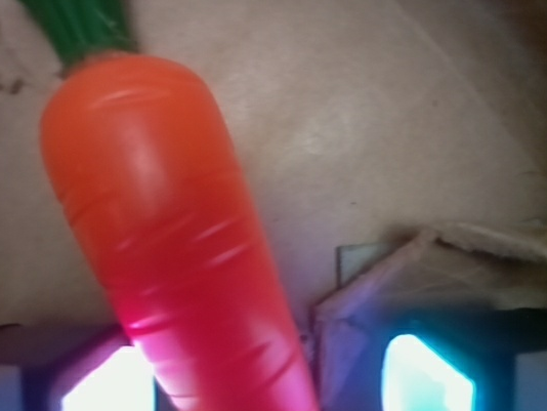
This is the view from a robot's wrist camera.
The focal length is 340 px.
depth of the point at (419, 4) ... 9.3cm.
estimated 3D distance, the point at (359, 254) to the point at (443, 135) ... 4.0cm.
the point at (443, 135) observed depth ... 9.5cm.
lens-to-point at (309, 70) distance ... 9.0cm.
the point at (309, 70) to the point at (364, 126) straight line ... 2.0cm.
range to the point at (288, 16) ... 8.9cm.
